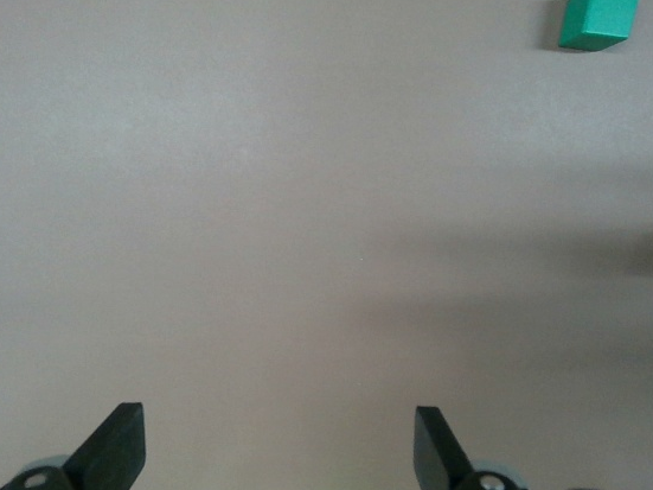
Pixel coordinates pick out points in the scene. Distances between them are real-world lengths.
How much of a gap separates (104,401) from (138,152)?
335mm

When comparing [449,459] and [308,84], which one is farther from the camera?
[308,84]

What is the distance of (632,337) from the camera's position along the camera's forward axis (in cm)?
59.2

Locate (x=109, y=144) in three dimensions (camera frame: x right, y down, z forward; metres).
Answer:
(-0.262, -0.122, 0.547)

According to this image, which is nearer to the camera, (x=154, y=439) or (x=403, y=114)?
(x=403, y=114)

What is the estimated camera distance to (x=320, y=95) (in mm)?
542

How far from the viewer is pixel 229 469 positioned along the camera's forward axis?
618 millimetres

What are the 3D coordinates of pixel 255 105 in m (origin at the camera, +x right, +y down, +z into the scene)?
(-0.084, -0.164, 0.542)

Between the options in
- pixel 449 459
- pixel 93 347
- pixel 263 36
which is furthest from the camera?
pixel 93 347

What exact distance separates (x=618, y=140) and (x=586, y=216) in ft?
0.307

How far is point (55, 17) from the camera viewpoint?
52.4 centimetres

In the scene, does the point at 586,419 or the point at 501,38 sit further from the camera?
the point at 586,419

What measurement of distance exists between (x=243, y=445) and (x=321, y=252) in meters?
0.288

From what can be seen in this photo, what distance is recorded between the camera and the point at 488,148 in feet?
1.814

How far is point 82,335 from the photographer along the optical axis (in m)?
0.585

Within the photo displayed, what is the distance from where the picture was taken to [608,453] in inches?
24.32

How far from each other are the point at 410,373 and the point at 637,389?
296 mm

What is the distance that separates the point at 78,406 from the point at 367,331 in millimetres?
404

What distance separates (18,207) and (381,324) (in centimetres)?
47.9

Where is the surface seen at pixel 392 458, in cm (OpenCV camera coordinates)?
(9.0, 29.0, 61.6)

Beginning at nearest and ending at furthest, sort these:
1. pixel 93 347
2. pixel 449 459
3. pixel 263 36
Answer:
pixel 449 459 → pixel 263 36 → pixel 93 347

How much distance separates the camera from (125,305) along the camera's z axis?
0.579 metres

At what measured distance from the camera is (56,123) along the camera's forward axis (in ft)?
1.780
